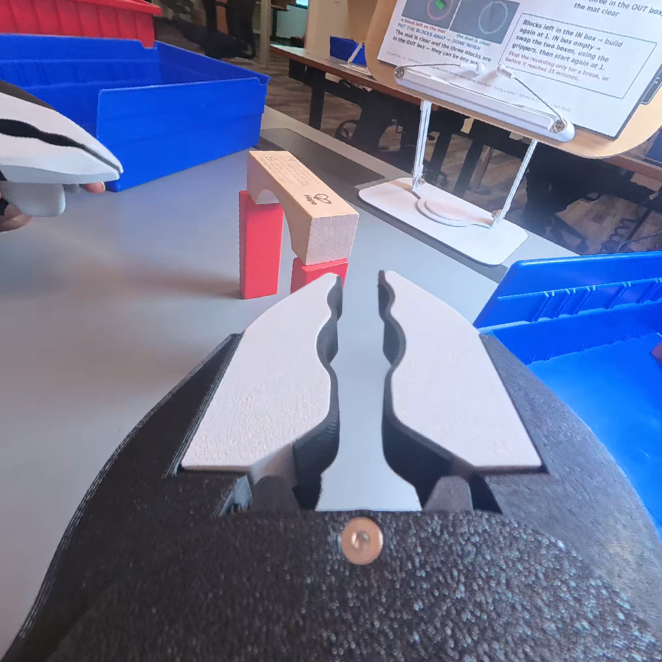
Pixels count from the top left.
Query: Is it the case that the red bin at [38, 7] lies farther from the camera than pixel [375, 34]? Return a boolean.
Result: true
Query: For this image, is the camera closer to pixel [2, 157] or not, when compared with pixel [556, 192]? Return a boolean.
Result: true
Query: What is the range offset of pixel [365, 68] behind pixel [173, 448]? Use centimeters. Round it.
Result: 180 cm, approximately.
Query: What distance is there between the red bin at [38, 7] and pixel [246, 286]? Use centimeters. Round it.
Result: It's about 75 cm.
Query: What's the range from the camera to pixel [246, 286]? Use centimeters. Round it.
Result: Maybe 29 cm.
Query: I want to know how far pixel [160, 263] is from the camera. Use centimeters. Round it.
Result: It's about 31 cm away.
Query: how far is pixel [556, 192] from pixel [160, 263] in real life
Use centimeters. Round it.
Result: Straight line: 208 cm.
